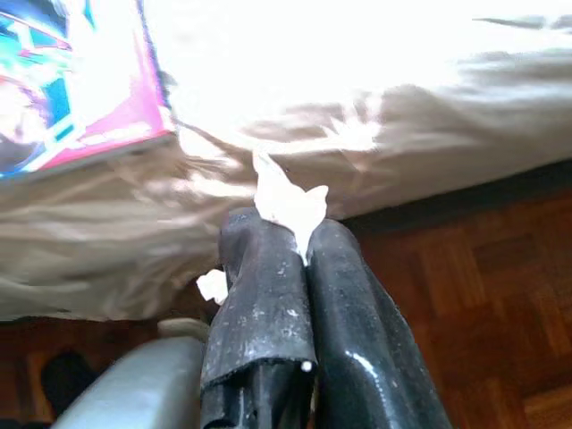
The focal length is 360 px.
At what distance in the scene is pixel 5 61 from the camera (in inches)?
8.92

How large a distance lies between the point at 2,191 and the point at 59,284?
86mm

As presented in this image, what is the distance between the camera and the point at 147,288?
1.097ft

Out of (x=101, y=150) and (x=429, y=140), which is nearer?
(x=101, y=150)

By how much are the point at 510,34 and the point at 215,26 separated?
212mm

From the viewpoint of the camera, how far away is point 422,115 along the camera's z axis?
0.866ft

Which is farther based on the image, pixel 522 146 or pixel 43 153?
pixel 522 146

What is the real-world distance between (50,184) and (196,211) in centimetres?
9.3

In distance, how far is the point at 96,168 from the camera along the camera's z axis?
9.14 inches

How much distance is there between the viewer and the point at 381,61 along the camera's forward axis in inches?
9.88

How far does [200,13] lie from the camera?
24.6 centimetres

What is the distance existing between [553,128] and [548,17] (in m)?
0.087

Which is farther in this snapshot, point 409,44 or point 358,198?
point 358,198

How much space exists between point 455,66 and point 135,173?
237 millimetres

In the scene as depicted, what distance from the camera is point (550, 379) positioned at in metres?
0.793

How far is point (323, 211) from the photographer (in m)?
0.086

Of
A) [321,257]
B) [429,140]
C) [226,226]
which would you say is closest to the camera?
[321,257]

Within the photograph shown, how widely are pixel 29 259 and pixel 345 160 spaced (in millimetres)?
236

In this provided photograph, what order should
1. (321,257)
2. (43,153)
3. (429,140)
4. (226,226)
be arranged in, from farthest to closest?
(429,140)
(43,153)
(226,226)
(321,257)

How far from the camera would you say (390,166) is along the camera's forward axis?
0.283 metres

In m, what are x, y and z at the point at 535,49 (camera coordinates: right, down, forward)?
(0.185, -0.119, 0.262)

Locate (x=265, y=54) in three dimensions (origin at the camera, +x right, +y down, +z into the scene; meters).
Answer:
(-0.013, -0.108, 0.246)

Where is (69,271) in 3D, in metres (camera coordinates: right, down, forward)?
(-0.160, 0.044, 0.266)
